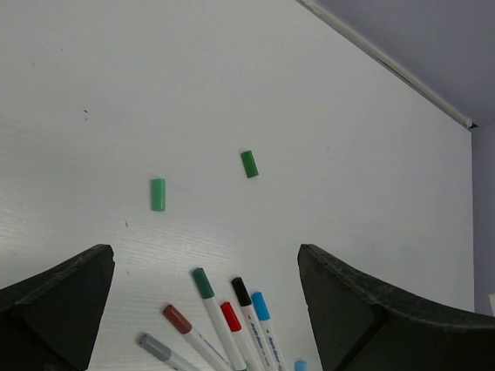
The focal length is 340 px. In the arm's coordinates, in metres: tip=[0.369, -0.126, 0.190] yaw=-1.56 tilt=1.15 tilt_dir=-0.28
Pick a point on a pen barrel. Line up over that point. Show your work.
Pen barrel: at (203, 347)
Going straight down, the gripper lands at: (103, 263)
Offset right in the picture: about 0.100 m
Offset up in the picture: about -0.080 m
Picture right, in the arm's axes = (cos(yaw), sin(yaw)) = (cos(-1.56), sin(-1.56)) = (0.011, -1.000)
Picture up, in the arm's axes = (-sin(yaw), cos(yaw)) = (1.000, 0.011)
Move = offset right * picture right + offset up * picture up = 0.100 * (0.011, -1.000) + (-0.080) * (1.000, 0.011) = (-0.079, -0.101) m
Goal = tip + move = (0.369, -0.126) + (-0.079, -0.101) = (0.290, -0.227) m
Distance to move = sqrt((-0.079)^2 + (-0.101)^2) = 0.128 m
Lined up before moving (within 0.02 m)? 0.128 >= 0.02, so no
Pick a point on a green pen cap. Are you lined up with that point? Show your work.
Green pen cap: at (200, 276)
Going straight down, the gripper lands at: (103, 263)
Offset right in the picture: about 0.095 m
Offset up in the picture: about -0.011 m
Picture right, in the arm's axes = (cos(yaw), sin(yaw)) = (cos(-1.56), sin(-1.56)) = (0.011, -1.000)
Picture up, in the arm's axes = (-sin(yaw), cos(yaw)) = (1.000, 0.011)
Move = offset right * picture right + offset up * picture up = 0.095 * (0.011, -1.000) + (-0.011) * (1.000, 0.011) = (-0.010, -0.095) m
Goal = tip + move = (0.369, -0.126) + (-0.010, -0.095) = (0.359, -0.221) m
Distance to move = sqrt((-0.010)^2 + (-0.095)^2) = 0.096 m
Lined up (within 0.02 m)? 0.096 >= 0.02, so no
